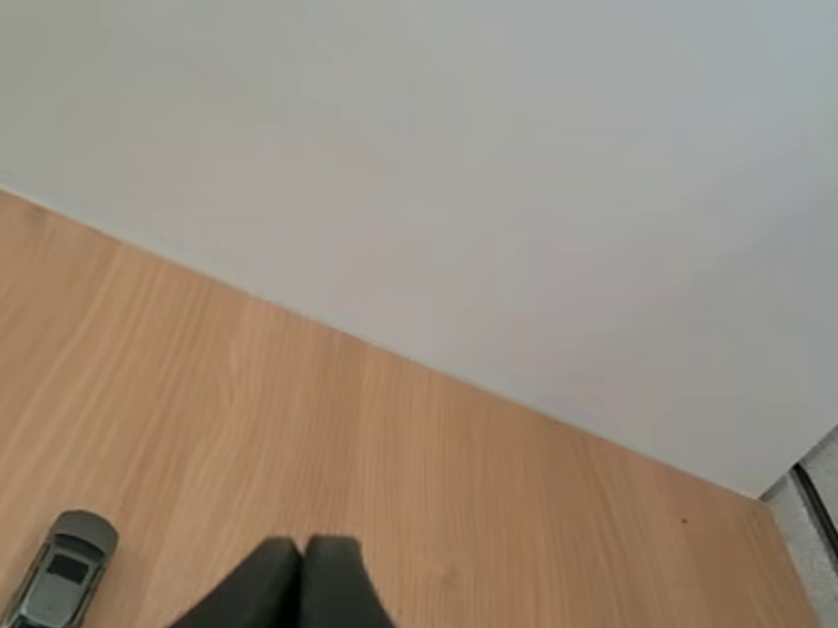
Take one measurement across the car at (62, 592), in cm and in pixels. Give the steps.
Physical size ≈ 2.5 cm
Edges: (27, 575), (88, 605)
Apparent size = √((88 − 27)² + (605 − 575)²) = 68 px
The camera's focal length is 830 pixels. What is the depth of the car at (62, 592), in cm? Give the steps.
Distance from the camera = focal length × physical size / apparent size = 830 × 2.5 / 68 = 30.5 cm
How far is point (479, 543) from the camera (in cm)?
45.1
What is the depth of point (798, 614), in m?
0.539
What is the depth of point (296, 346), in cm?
50.4
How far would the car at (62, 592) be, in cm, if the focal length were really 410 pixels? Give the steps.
Distance from the camera = focal length × physical size / apparent size = 410 × 2.5 / 68 = 15.1 cm
